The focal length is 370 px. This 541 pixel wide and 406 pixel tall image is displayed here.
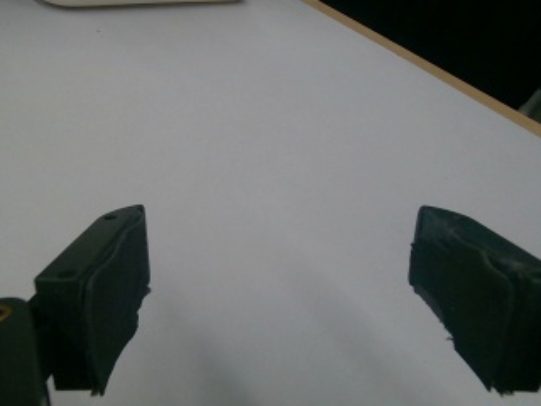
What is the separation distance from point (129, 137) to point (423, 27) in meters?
1.586

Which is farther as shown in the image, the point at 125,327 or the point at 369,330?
the point at 369,330

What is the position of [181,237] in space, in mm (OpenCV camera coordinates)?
(-43, 17, 175)

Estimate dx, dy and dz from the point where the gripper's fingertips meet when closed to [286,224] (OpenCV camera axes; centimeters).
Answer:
(0.7, 0.5, 8.7)

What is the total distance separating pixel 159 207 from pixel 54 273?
0.124 m

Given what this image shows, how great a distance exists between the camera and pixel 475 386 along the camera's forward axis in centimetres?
16.4

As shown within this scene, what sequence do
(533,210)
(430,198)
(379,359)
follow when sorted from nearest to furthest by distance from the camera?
(379,359)
(430,198)
(533,210)

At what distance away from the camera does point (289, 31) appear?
400 millimetres

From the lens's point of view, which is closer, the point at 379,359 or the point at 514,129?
the point at 379,359

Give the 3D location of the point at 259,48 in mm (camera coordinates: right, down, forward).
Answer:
(-11, -148, 351)

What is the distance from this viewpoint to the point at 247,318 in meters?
0.155

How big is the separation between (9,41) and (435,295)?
313mm

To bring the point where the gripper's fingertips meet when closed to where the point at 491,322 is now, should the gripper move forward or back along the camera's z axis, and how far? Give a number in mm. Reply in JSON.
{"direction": "back", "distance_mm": 42}

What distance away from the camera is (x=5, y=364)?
0.048 meters

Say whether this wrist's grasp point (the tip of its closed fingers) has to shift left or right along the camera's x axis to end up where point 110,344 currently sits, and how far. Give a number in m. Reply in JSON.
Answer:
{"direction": "left", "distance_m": 0.033}

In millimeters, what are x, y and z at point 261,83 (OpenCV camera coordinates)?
(-8, -98, 302)

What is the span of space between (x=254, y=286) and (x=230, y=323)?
0.022 m

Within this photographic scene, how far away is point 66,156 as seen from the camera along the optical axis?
0.191 meters

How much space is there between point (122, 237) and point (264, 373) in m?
0.092

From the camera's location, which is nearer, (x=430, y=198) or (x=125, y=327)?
(x=125, y=327)

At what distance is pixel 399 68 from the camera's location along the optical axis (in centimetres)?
40.4

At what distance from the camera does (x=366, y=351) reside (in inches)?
6.32

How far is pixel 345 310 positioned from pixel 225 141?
12.7 cm

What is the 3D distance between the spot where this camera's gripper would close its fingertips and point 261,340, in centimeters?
6.3

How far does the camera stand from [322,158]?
25.1 cm

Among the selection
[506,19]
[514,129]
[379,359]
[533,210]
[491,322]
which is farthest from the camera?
[506,19]

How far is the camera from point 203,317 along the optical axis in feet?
0.493
